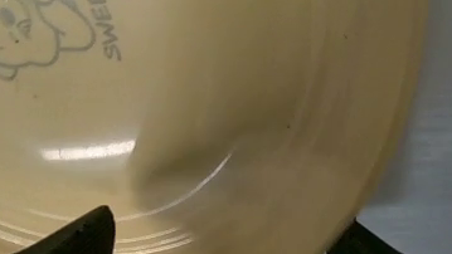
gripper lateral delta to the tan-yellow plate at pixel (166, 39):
0.013 meters left
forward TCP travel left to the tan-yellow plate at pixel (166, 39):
0.028 meters
